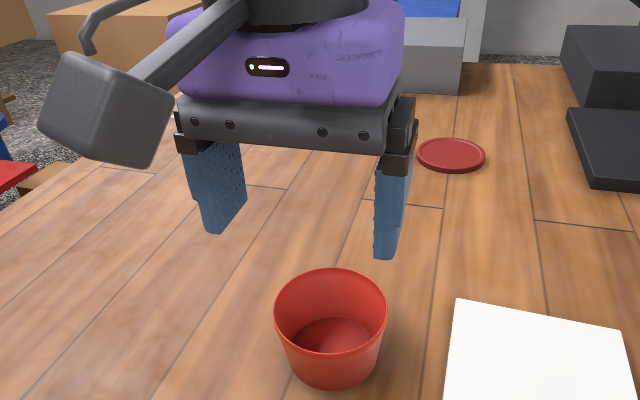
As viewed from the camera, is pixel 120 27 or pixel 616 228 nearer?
pixel 616 228

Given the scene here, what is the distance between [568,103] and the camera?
775mm

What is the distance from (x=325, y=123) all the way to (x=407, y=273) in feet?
0.968

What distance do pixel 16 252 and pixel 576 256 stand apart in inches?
23.92

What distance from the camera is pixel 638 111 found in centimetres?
68.7

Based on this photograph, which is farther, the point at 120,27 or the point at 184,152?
the point at 120,27

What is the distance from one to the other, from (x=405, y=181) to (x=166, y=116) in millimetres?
112

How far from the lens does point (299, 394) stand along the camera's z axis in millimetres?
345

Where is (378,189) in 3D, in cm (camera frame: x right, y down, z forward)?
(2.7, -0.5, 20.5)

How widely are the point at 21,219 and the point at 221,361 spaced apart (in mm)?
367

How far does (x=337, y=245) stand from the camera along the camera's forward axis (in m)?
0.491

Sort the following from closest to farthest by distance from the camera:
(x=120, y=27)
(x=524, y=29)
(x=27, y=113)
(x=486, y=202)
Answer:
(x=486, y=202) → (x=120, y=27) → (x=27, y=113) → (x=524, y=29)

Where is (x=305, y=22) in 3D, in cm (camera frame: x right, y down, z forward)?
(-0.5, -6.5, 16.3)

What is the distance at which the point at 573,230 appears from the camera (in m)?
0.491

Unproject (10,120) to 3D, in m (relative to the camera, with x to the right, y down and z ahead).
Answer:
(-1.892, -0.486, 2.746)

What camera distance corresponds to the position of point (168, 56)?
5.32 inches

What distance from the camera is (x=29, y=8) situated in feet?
14.546

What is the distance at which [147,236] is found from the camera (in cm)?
52.2

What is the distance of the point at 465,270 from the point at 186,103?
13.40 inches

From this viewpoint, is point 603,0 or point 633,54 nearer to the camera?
point 633,54

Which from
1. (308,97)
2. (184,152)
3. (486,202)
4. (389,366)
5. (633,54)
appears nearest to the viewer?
(308,97)

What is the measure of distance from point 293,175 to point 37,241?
0.319 metres

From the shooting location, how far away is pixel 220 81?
190 mm
